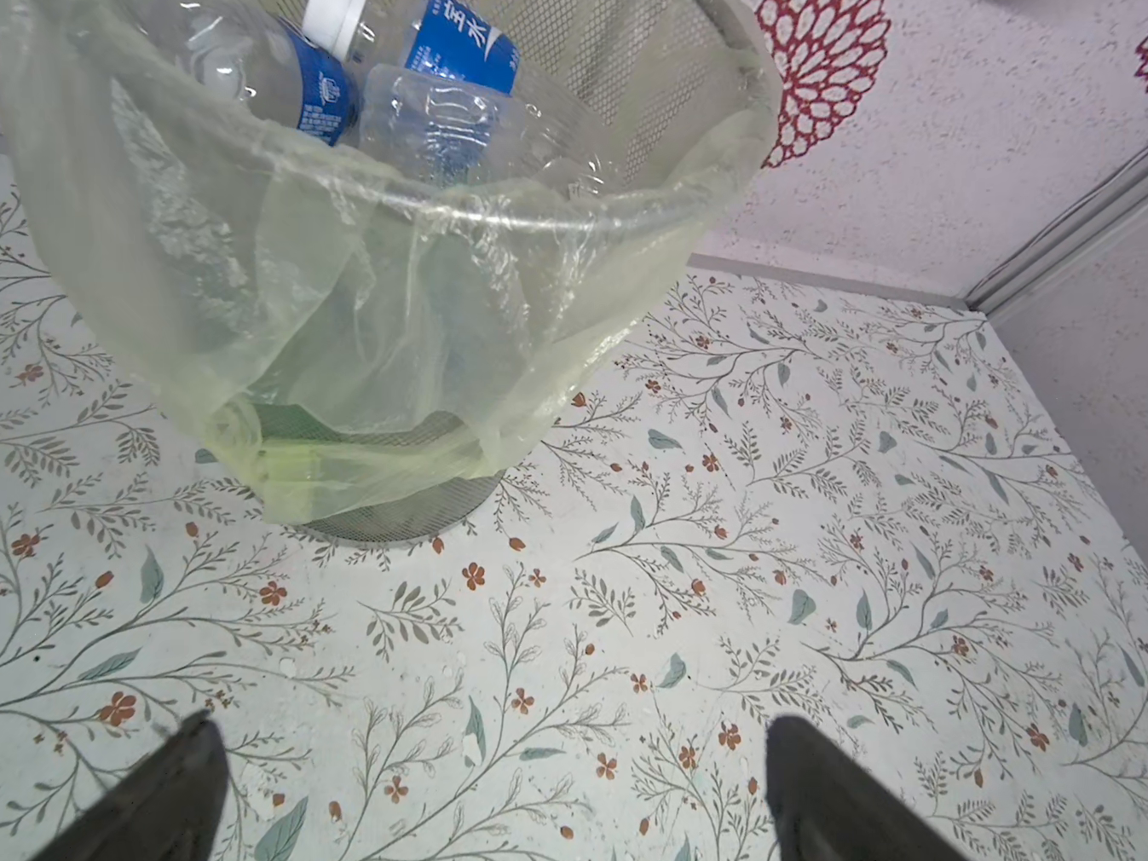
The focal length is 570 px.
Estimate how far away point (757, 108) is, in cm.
21.1
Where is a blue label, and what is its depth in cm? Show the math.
Pixel: (458, 50)
Edges: (419, 27), (518, 60)
Size in the image = √((518 - 419)² + (60 - 27)²) = 104 px
Physical size ≈ 4.7 cm
Depth = focal length × physical size / size in the image = 570 × 4.7 / 104 = 25.8 cm
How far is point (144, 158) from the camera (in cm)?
13.8
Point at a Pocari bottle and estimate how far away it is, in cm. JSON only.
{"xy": [220, 36], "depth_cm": 22.9}
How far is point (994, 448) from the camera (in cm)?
58.5
